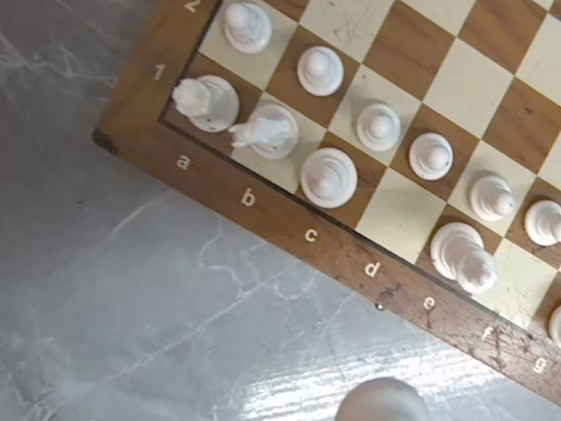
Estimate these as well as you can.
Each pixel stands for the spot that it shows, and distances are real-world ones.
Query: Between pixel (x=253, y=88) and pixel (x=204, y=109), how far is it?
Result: Best guess: 0.020m.
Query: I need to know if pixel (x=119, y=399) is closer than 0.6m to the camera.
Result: yes
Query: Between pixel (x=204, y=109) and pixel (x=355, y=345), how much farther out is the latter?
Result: Pixel (x=355, y=345) is farther by 0.029m.
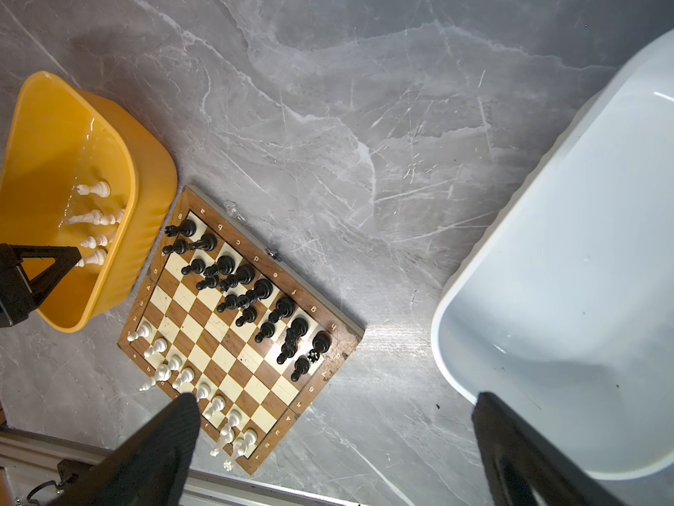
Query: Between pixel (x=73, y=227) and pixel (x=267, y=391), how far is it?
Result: Best guess: 0.332m.
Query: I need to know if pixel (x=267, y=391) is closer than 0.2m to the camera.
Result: no
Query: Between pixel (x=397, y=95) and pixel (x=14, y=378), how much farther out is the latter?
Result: Pixel (x=14, y=378) is farther by 0.265m.
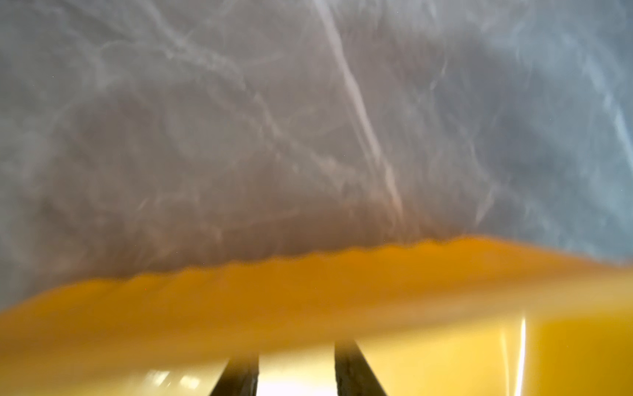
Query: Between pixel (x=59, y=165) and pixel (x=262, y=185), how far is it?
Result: Best guess: 0.072m.
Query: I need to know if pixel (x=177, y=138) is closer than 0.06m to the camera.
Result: no
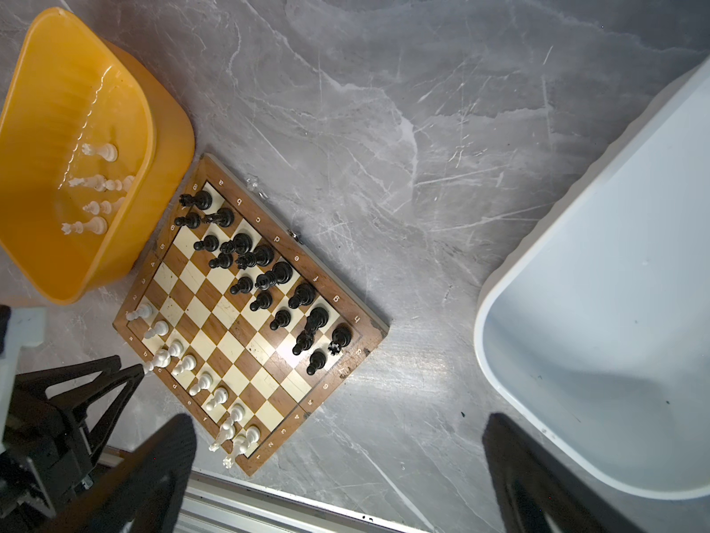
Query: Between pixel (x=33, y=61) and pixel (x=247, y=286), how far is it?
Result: Best guess: 0.276m.
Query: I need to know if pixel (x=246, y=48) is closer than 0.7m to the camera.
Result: yes
